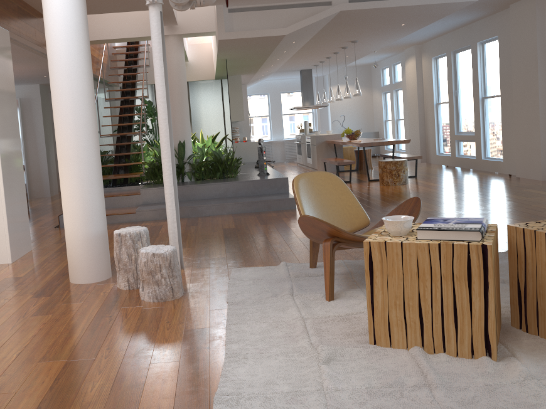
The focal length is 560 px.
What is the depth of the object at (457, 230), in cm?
264.5
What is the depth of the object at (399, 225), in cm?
272.2
